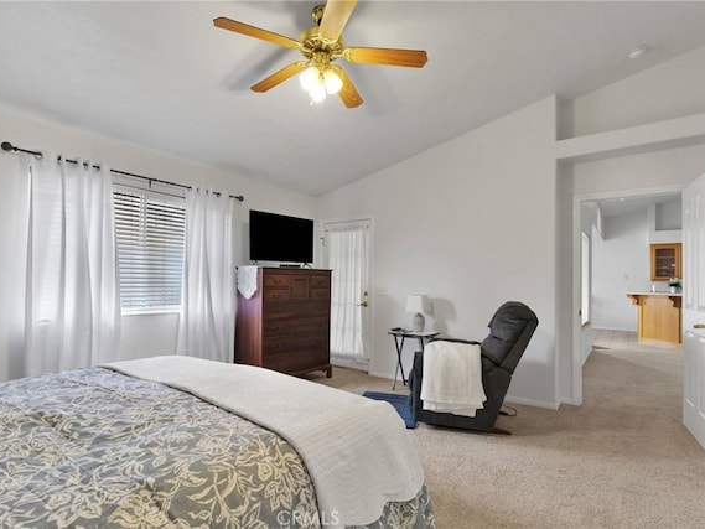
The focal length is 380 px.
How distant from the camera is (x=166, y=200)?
3705mm

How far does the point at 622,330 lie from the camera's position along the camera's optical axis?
31.2ft

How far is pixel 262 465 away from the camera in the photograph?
1083 mm

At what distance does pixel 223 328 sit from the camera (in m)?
4.04

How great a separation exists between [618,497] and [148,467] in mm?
2522

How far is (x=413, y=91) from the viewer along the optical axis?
11.0 ft

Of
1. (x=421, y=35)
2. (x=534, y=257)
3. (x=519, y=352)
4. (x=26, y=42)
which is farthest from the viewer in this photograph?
(x=534, y=257)

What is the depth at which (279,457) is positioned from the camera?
3.71 feet

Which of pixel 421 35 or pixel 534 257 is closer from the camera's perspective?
pixel 421 35

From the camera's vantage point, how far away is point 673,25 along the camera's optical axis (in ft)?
10.1

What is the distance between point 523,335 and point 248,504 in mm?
2748

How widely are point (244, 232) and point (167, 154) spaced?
1.20m

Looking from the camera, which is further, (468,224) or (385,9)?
(468,224)

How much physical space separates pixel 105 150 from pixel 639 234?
10696mm

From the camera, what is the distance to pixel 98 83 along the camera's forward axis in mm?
2600

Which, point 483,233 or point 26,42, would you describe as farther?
point 483,233

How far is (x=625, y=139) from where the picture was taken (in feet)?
11.9

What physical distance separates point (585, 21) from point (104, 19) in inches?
126

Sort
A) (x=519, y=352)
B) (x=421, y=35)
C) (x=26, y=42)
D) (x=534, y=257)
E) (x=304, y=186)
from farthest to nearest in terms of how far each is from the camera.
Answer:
(x=304, y=186), (x=534, y=257), (x=519, y=352), (x=421, y=35), (x=26, y=42)

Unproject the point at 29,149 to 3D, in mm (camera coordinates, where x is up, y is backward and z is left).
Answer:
(864, -2787, 2427)

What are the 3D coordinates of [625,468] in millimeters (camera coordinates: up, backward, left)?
(-1337, -2582, -1778)

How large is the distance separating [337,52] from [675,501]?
3171mm

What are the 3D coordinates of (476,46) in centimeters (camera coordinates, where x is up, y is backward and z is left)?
(163, -291, -92)
